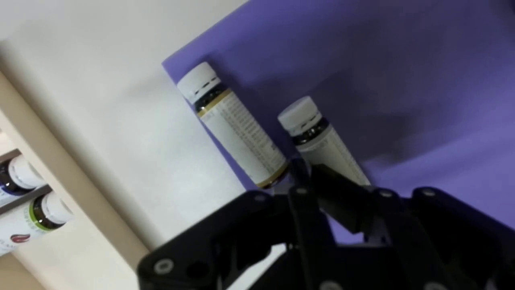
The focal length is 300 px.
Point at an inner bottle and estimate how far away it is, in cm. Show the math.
Location: (330, 149)
Opposite edges: (306, 160), (340, 138)
Size in pixels = sqrt((340 - 306)**2 + (160 - 138)**2) = 40 px
True size ~ 2.2 cm
Depth = focal length * true size / size in pixels = 300 * 2.2 / 40 = 16.5 cm
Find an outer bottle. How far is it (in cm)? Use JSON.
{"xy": [241, 133], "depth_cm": 16.4}
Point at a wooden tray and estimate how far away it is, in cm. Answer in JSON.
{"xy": [60, 167], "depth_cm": 17.8}
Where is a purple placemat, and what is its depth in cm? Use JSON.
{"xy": [422, 81], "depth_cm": 17.3}
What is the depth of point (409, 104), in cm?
17.7
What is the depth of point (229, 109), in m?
0.161
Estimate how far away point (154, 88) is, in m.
0.180
